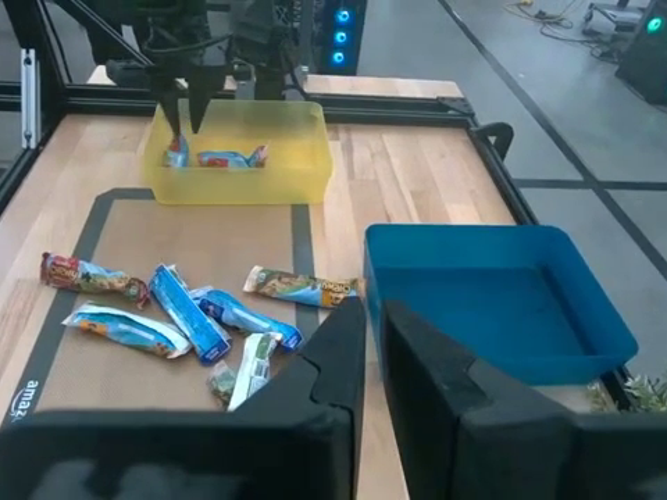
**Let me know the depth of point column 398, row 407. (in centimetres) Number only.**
8.9

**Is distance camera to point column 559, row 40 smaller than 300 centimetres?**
Nope.

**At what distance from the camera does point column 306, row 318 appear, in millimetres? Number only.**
511

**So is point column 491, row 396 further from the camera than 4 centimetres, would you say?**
Yep.

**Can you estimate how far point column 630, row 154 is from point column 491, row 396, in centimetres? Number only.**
302.4

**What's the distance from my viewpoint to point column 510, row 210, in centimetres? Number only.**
68.2

